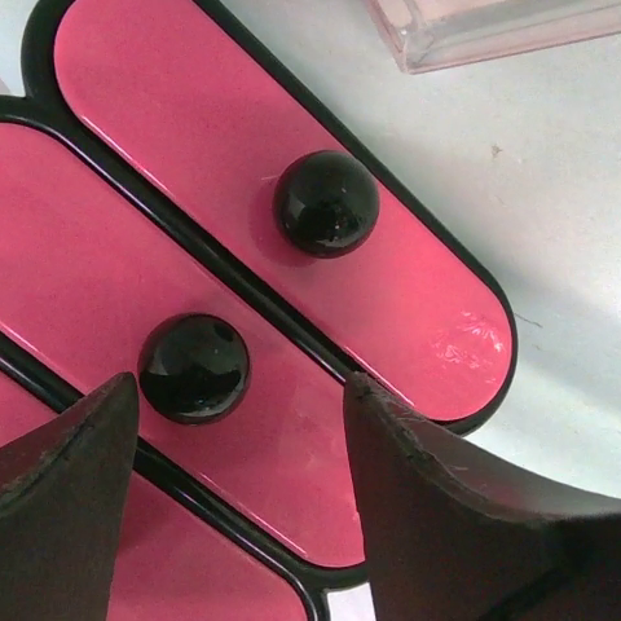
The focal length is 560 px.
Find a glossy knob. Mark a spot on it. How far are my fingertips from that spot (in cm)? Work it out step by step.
Where the fingertips would meet: at (240, 379), depth: about 14.9 cm
Glossy knob: at (325, 194), depth: about 15.0 cm
Ahead = object depth - fingertip depth = 15.0 - 14.9 = 0.1 cm
Right of the fingertips: about 2.3 cm
Down from the fingertips: about -5.0 cm
Total distance = sqrt(ahead^2 + right^2 + down^2) = sqrt(0.1^2 + 2.3^2 + (-5.0)^2) = 5.5 cm
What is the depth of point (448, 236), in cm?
18.7
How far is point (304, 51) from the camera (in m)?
0.164
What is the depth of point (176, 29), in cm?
15.9
